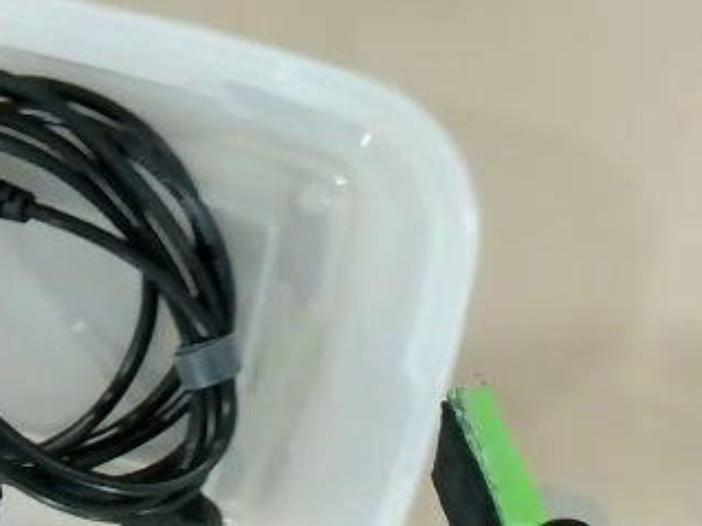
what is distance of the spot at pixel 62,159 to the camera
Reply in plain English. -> The distance between the lens and the spot at pixel 62,159 is 24.7 cm.
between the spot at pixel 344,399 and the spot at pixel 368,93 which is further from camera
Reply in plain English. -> Checking the spot at pixel 344,399 against the spot at pixel 368,93, the farther from the camera turns out to be the spot at pixel 344,399.
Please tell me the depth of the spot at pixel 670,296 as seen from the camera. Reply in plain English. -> Seen from the camera, the spot at pixel 670,296 lies at a depth of 30.1 cm.
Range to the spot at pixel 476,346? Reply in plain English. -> The camera is separated from the spot at pixel 476,346 by 30.3 cm.
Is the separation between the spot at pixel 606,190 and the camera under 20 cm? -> no
